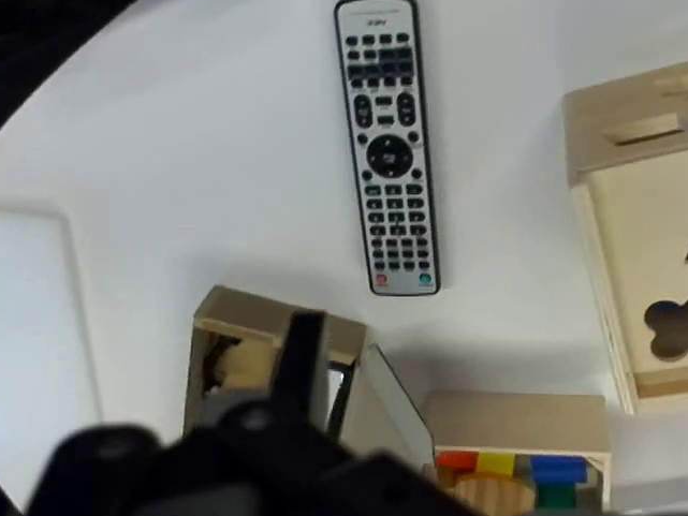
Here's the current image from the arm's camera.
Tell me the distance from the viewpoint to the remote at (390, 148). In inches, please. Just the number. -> 20
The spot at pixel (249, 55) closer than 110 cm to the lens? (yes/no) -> yes
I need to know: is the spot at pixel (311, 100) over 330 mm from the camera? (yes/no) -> yes
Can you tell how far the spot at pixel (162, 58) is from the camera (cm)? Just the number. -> 53
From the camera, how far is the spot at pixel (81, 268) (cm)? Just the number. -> 63
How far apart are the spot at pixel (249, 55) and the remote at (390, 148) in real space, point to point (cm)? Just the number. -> 11
